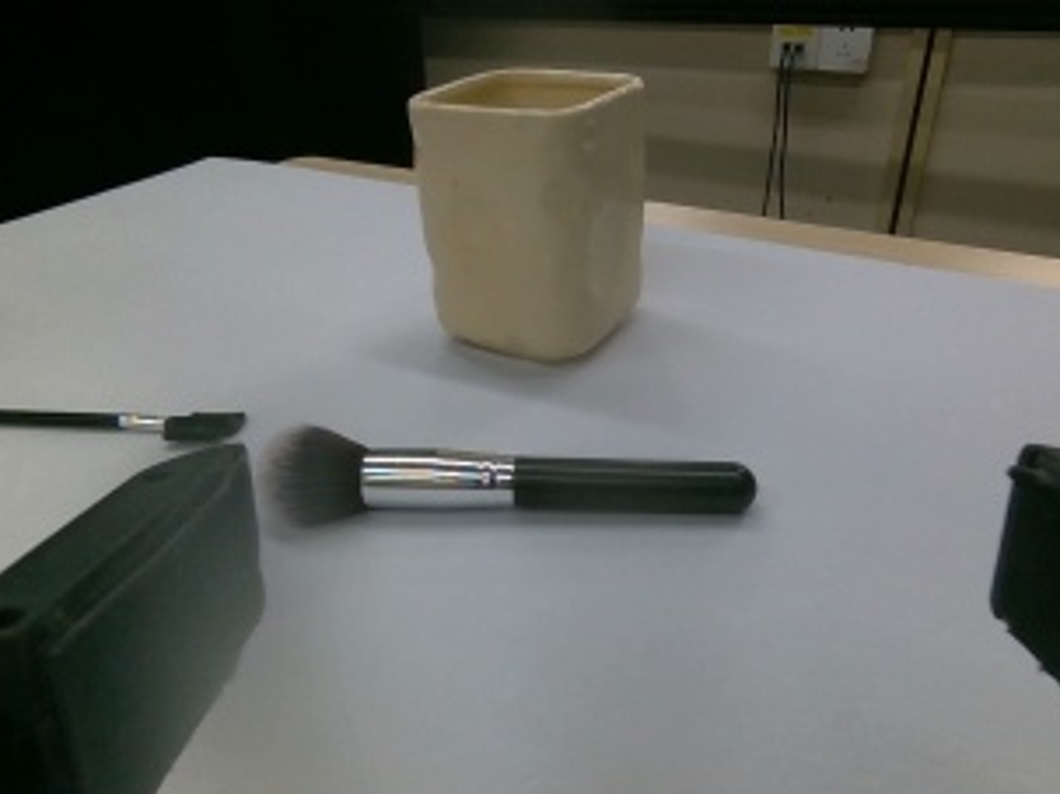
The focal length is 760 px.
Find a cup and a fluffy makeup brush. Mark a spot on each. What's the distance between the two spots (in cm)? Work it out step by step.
Cup: pixel (526, 134), depth ≈ 27.9 cm
Fluffy makeup brush: pixel (337, 480), depth ≈ 24.9 cm
Offset in the image plane ≈ 13.9 cm
Depth offset = 27.9 − 24.9 = 3.0 cm
Total distance = √(offset in the image plane² + depth offset²) = √(13.9² + 3.0²) = 14.2 cm
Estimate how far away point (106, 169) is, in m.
0.956
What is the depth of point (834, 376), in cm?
31.7
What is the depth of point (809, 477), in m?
0.262
